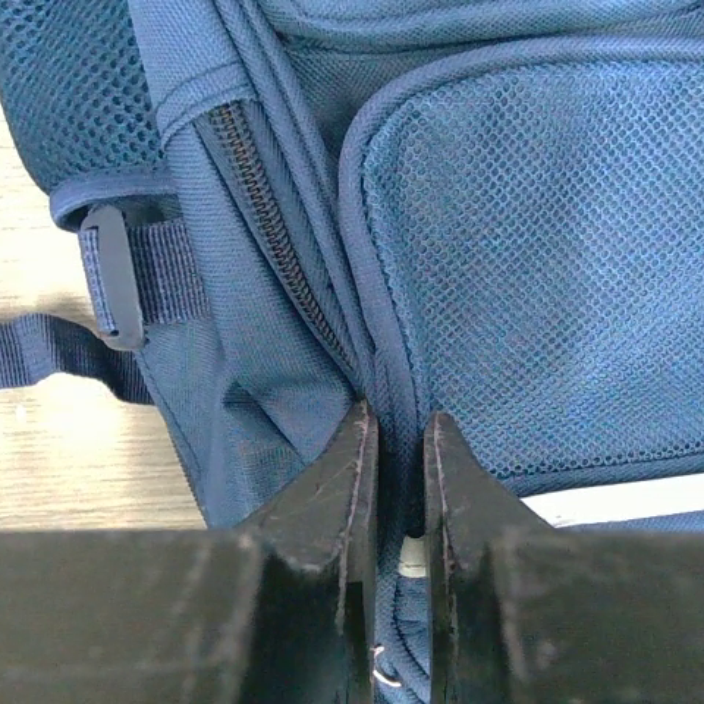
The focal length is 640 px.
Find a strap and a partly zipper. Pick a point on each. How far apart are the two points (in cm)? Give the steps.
Strap: pixel (0, 355), depth ~ 23.1 cm
Partly zipper: pixel (225, 118), depth ~ 13.8 cm
Difference in the image plane ~ 12.3 cm
Depth difference = 23.1 - 13.8 = 9.3 cm
Straight-line distance = sqrt(difference in the image plane**2 + depth difference**2) = sqrt(12.3**2 + 9.3**2) = 15.4 cm
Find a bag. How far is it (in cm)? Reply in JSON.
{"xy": [631, 228], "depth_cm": 15.3}
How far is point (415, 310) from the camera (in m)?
0.143
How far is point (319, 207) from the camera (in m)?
0.138
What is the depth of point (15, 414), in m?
0.248
